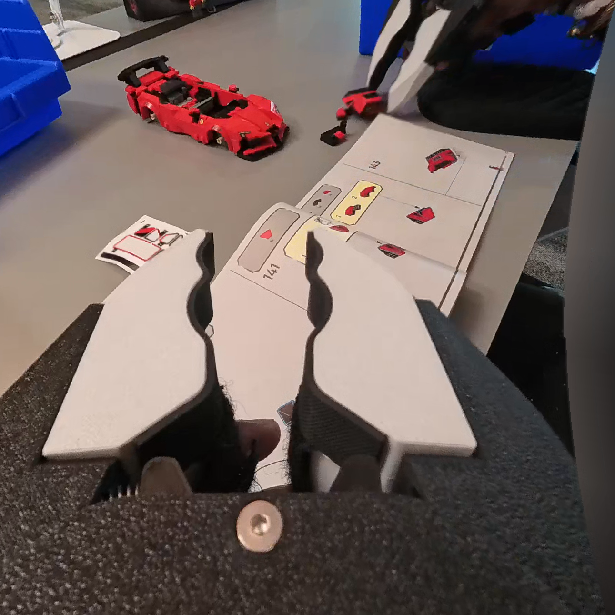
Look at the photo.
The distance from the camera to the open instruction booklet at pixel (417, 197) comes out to 304 mm.
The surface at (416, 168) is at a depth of 328 mm.
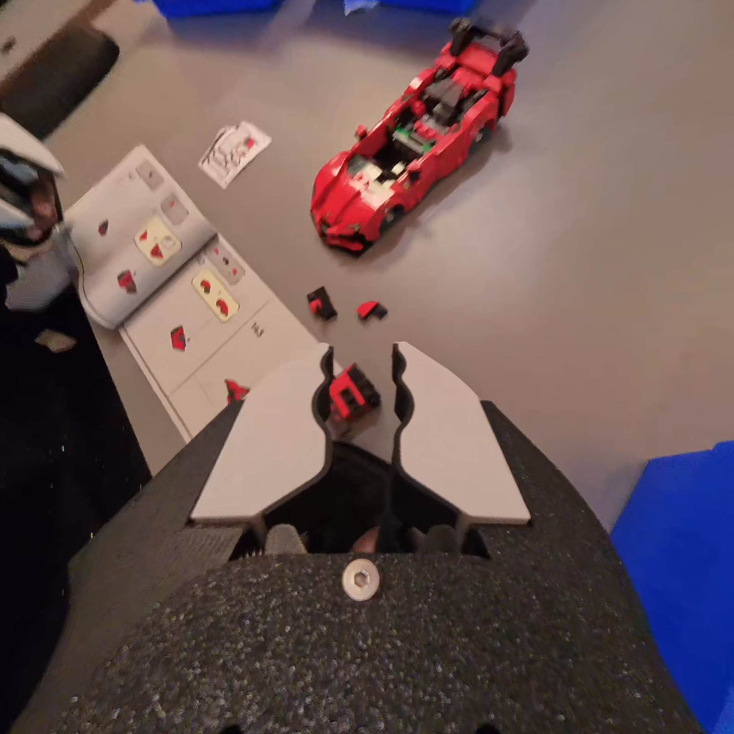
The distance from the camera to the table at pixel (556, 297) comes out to 195 mm.
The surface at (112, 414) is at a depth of 309 mm.
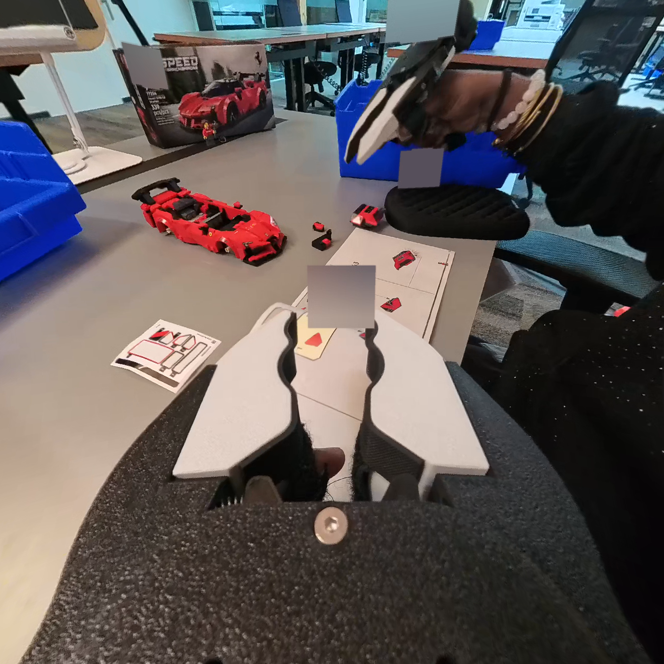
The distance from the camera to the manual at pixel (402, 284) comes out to 287 mm.
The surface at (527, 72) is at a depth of 1301 mm.
